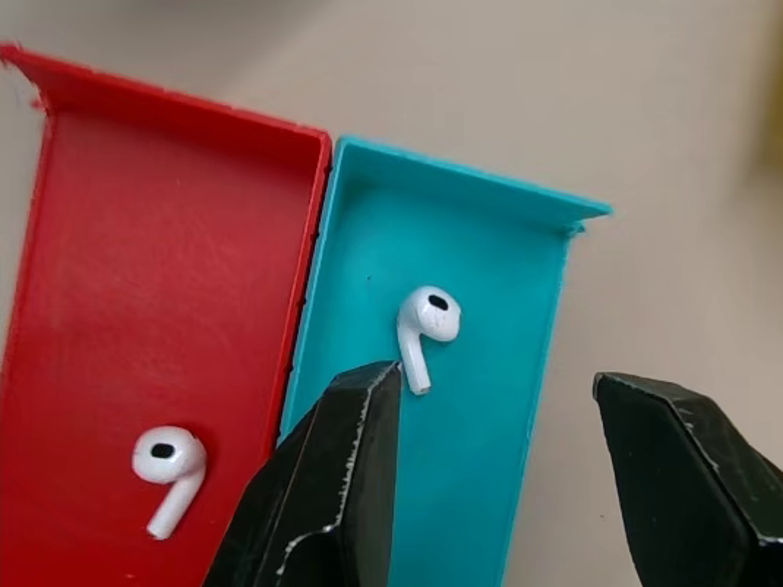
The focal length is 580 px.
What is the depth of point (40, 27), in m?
0.146
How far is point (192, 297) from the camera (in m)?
0.157
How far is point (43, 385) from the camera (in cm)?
15.1
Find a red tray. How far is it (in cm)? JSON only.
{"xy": [173, 220], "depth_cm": 15.5}
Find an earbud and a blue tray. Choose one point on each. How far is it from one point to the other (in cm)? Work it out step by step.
Earbud: at (167, 453), depth ≈ 15.1 cm
Blue tray: at (411, 220), depth ≈ 16.6 cm
Difference across the image ≈ 9.0 cm
Depth difference = 16.6 − 15.1 = 1.5 cm
Straight-line distance = √(difference across the image² + depth difference²) = √(9.0² + 1.5²) = 9.1 cm
